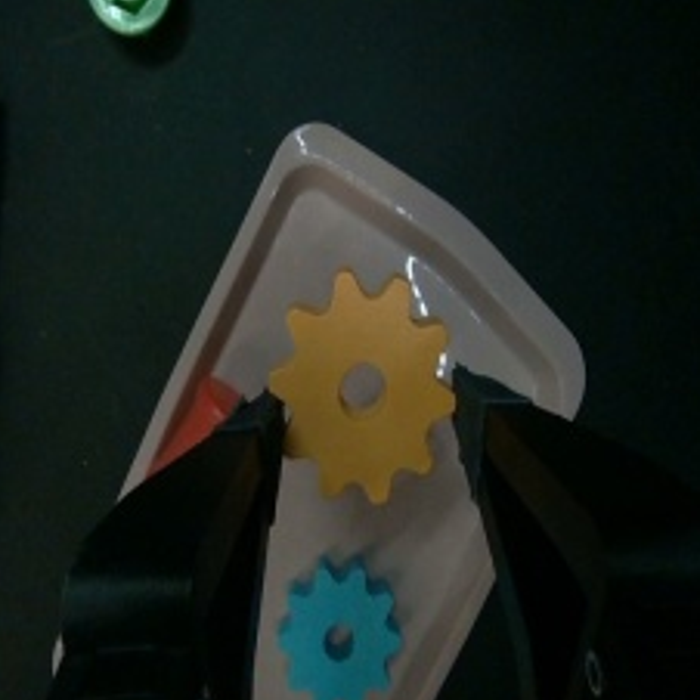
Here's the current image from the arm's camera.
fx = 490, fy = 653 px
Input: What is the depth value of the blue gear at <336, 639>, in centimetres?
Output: Approximately 20.8 centimetres.
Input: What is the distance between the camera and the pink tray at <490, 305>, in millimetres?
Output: Approximately 194 millimetres.
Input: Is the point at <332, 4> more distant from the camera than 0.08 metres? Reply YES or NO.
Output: YES.
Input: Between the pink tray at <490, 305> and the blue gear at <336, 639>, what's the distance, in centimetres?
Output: Approximately 12.4 centimetres.
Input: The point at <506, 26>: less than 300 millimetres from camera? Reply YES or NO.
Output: YES.
